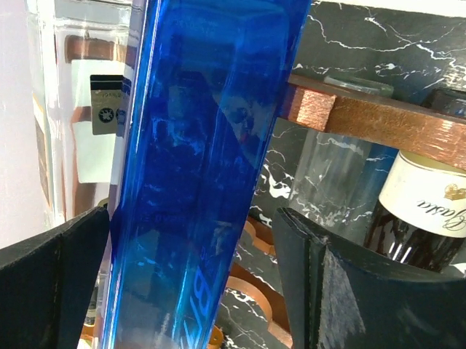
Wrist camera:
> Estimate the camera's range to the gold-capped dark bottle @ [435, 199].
around 24.2 centimeters
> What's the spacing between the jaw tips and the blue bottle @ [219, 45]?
around 7.6 centimeters
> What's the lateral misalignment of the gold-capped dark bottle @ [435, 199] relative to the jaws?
18.5 centimeters right
